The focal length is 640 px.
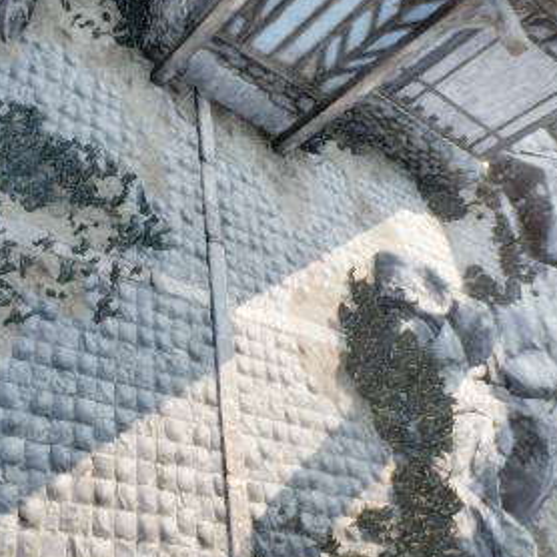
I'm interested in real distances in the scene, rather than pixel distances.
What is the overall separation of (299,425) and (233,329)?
4.76ft

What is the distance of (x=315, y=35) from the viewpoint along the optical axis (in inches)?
388

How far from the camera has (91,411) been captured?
21.5 ft

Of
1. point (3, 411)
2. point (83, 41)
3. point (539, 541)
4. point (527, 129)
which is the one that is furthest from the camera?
point (539, 541)

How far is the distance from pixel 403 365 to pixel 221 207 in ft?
11.9

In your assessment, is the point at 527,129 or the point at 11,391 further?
the point at 527,129

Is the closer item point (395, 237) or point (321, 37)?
point (321, 37)

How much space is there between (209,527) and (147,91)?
6.10m

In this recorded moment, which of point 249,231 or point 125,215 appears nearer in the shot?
point 125,215

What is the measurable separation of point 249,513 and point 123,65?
21.1 feet

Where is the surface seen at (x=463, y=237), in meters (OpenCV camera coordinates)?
(3.81, -1.00, 15.05)

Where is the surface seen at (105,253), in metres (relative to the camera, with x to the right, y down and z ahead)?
(-2.11, -0.31, 7.53)

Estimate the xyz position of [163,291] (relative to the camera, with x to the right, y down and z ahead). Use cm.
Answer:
(-147, 15, 798)

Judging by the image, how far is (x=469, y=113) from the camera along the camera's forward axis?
45.0 feet

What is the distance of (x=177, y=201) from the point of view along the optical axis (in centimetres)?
889

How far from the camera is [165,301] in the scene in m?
7.94

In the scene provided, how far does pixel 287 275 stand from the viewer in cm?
996

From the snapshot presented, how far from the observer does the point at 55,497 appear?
592 centimetres

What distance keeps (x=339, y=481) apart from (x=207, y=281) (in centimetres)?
298

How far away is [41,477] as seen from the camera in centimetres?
589

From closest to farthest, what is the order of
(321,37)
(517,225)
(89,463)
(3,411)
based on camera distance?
(3,411) < (89,463) < (321,37) < (517,225)

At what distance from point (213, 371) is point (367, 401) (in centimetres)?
273

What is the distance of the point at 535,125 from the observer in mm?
14115
